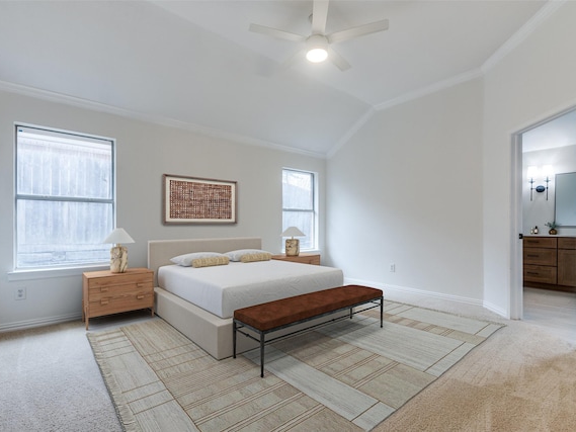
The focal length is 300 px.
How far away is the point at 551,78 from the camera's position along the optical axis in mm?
3043

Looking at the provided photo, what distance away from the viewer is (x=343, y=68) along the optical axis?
3.42 metres

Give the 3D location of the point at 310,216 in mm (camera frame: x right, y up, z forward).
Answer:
(480, 2, 6482)

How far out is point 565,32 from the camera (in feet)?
9.34

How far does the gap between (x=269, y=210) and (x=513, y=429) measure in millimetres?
4503

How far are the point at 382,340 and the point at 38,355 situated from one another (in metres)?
3.16

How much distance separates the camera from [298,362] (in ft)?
8.19

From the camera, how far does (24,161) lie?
3535mm

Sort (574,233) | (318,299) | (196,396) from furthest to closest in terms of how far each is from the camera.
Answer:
(574,233) > (318,299) > (196,396)

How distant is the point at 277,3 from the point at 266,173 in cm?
295

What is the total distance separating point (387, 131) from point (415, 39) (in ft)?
5.99

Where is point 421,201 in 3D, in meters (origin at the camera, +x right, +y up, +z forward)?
(2.15, 0.23, 4.83)

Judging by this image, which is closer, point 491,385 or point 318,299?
point 491,385

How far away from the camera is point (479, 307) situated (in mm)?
4128

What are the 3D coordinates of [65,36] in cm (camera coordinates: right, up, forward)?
(-224, 180, 308)

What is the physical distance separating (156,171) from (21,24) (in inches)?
78.1

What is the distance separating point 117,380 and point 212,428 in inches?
39.1

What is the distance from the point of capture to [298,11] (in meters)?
3.14

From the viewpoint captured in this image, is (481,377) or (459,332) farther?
(459,332)

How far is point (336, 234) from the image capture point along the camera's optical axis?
6.30 m

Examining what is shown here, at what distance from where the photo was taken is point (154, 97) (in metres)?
4.04

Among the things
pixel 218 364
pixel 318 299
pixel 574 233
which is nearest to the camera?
pixel 218 364

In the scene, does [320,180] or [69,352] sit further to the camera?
[320,180]
